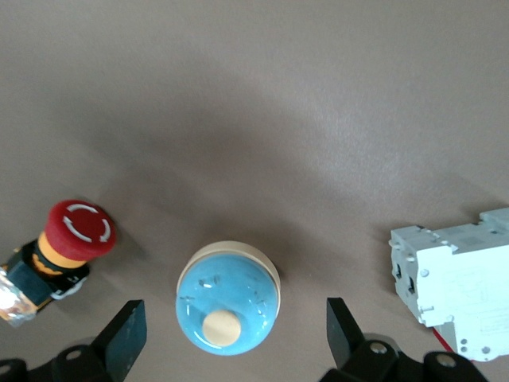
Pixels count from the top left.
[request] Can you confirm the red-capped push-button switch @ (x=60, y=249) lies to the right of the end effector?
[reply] Nope
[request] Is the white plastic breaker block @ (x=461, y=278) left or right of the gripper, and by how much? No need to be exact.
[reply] 11 centimetres right
